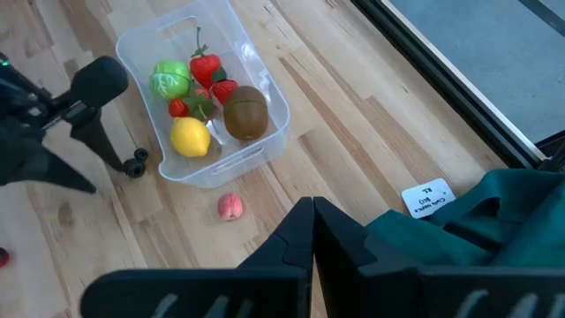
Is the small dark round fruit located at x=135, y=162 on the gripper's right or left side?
Left for the small dark round fruit located at x=135, y=162.
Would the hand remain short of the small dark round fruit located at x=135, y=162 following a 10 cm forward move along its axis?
Yes
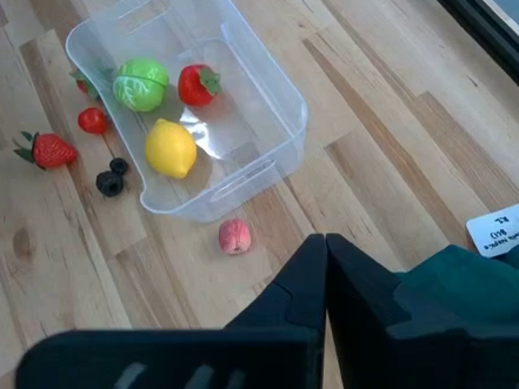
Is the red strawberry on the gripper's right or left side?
Left for the red strawberry.
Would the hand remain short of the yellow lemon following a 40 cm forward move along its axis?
No
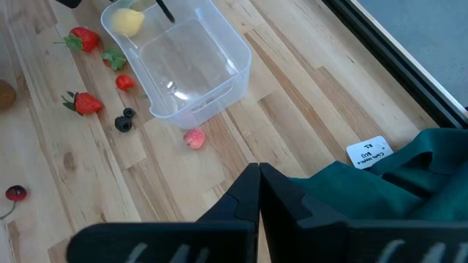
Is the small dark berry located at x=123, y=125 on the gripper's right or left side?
Left for the small dark berry located at x=123, y=125.
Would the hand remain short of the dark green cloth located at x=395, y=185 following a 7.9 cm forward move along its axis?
Yes
